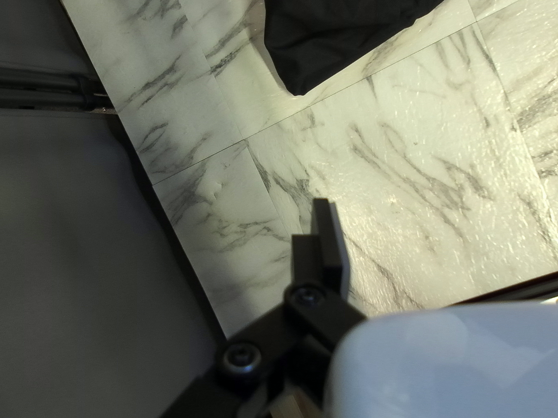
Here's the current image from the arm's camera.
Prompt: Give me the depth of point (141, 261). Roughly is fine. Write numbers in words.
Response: Five hundred sixty-one millimetres.

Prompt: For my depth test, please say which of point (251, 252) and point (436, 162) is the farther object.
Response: Point (251, 252).

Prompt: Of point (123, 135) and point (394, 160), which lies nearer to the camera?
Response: Point (394, 160).

